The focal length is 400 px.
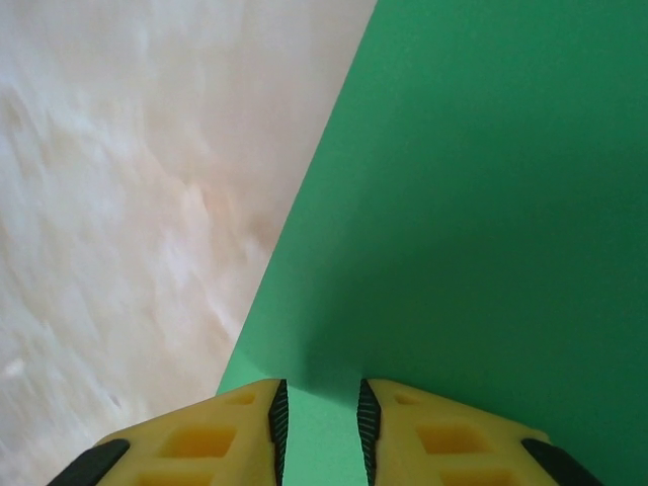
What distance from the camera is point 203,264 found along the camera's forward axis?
0.11 meters

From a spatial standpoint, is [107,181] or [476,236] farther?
[107,181]

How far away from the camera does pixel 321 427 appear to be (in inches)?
3.91

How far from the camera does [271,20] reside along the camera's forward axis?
0.264ft

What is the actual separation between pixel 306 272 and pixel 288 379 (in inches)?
1.19

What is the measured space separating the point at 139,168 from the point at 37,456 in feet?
0.64

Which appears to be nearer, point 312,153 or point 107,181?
point 312,153

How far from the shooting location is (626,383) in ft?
0.21

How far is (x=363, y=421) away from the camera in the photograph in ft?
0.28

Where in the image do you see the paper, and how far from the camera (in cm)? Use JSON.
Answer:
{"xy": [475, 203], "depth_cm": 6.9}

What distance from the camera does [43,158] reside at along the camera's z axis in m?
0.14

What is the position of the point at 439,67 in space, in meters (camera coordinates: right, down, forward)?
(0.019, -0.030, 0.066)

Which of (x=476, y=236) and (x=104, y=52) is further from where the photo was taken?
(x=104, y=52)

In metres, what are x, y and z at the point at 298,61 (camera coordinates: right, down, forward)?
(-0.005, -0.038, 0.080)

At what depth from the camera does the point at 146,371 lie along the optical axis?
137mm

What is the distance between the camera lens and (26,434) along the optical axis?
0.692 feet

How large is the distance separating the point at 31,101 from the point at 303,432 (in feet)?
0.44

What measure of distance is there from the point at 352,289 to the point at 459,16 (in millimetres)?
53
